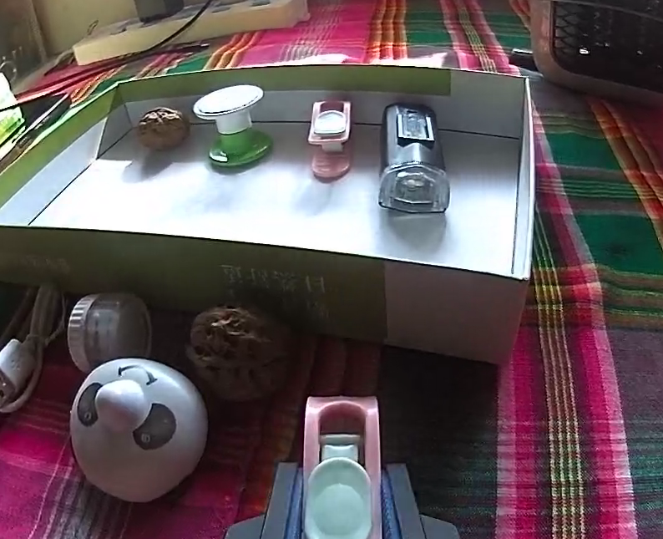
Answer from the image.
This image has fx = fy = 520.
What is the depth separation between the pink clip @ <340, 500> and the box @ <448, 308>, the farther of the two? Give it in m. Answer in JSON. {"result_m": 0.035}
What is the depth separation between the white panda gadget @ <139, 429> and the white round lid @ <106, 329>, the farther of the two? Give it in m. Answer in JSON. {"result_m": 0.023}
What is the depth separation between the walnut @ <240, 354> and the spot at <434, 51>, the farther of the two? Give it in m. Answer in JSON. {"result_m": 0.220}
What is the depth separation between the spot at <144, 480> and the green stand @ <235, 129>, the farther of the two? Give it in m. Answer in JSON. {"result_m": 0.120}
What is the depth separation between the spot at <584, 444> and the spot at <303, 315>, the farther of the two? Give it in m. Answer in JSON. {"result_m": 0.031}
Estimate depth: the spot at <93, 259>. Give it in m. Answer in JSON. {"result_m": 0.172}
